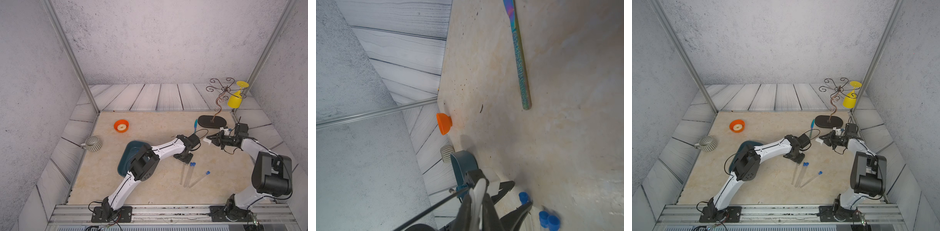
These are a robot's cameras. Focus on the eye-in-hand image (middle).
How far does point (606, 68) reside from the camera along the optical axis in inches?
4.09

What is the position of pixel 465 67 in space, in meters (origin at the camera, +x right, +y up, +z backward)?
(-0.011, 0.121, -0.358)

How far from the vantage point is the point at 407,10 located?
0.369m

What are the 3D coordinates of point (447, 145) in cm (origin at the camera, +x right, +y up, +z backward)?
(-13.0, -16.5, -76.7)

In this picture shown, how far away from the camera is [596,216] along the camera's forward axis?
0.134 metres

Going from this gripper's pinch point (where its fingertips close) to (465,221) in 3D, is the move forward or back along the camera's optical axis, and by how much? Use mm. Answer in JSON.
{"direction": "back", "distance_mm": 27}

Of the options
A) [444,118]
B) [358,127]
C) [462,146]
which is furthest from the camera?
[358,127]

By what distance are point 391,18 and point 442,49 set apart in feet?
0.611

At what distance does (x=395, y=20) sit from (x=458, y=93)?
0.833 feet

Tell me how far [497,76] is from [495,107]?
0.195 feet

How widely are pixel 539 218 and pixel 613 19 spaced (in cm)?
24.7

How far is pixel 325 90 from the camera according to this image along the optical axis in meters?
0.531

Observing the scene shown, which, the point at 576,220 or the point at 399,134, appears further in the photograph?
the point at 399,134

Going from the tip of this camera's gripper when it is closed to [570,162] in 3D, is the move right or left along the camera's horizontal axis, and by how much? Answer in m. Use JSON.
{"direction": "right", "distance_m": 0.117}

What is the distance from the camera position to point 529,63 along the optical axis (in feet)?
0.560

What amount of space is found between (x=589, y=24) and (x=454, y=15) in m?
0.315

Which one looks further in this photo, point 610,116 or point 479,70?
point 479,70

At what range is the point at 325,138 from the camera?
68.4 cm

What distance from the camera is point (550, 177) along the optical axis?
18.1cm

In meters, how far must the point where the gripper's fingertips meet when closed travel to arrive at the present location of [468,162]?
0.367

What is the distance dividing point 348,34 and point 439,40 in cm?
24.8

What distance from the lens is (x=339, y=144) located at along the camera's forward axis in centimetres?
69.5

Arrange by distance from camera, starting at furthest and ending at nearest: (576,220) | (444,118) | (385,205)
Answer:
(385,205)
(444,118)
(576,220)

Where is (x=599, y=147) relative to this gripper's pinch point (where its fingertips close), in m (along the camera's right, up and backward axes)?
(0.121, 0.027, -0.026)

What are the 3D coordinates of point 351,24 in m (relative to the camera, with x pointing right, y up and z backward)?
(-0.304, 0.218, -0.365)

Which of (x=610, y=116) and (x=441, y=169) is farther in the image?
(x=441, y=169)

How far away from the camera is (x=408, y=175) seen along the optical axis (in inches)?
29.88
